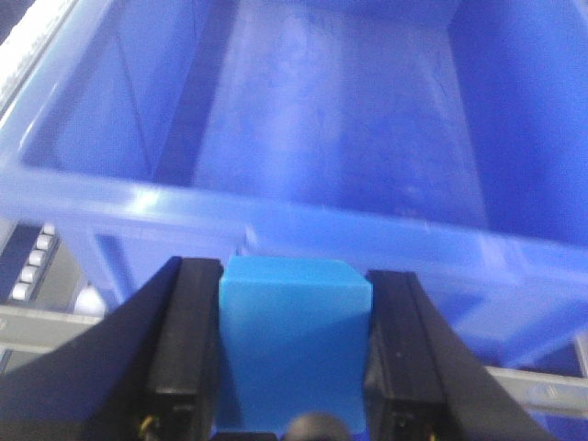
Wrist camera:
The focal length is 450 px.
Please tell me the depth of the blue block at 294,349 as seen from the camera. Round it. 10 centimetres
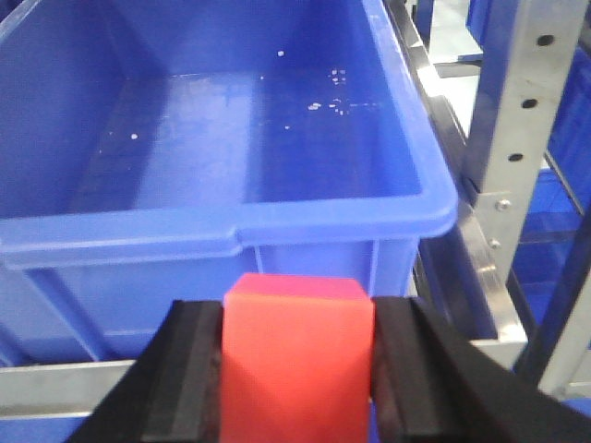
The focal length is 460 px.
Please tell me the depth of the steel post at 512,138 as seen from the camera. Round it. 39 centimetres
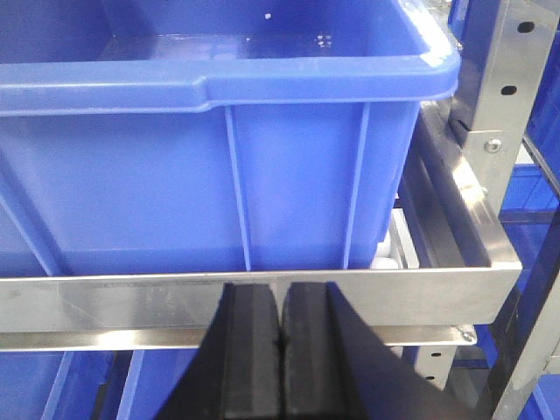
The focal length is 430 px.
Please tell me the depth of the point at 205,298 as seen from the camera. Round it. 30 centimetres
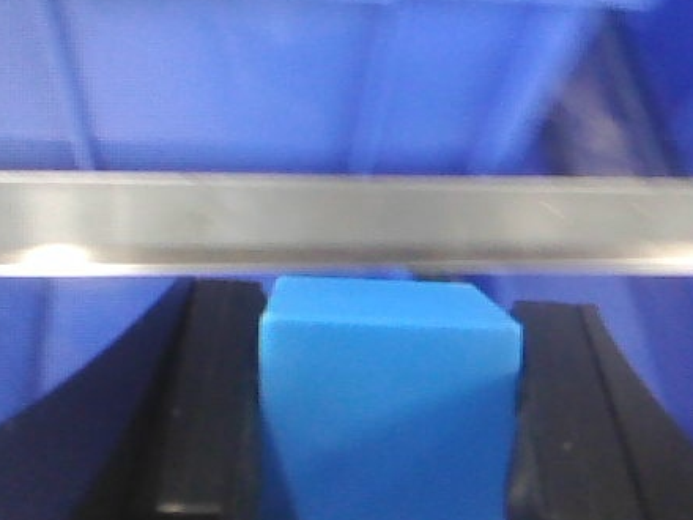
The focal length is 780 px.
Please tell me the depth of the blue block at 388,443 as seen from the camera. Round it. 11 centimetres
